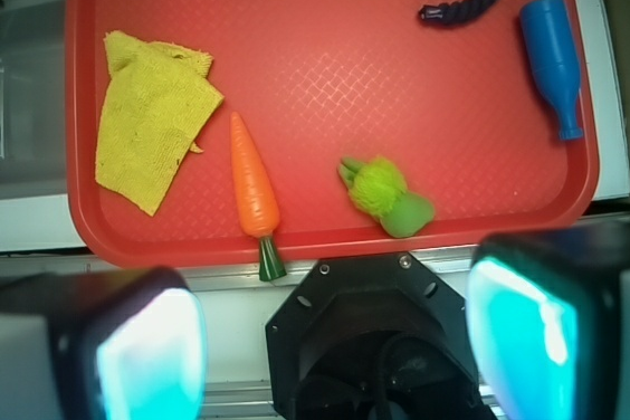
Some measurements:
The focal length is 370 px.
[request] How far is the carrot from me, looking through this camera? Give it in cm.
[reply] 26.6 centimetres
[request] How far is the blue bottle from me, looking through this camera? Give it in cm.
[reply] 27.7 centimetres
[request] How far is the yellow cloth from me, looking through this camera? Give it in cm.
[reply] 27.1 centimetres
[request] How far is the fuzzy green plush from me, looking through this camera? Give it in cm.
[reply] 25.6 centimetres
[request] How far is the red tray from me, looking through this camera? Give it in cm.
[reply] 29.3 centimetres
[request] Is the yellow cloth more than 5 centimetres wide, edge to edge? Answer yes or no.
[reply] Yes
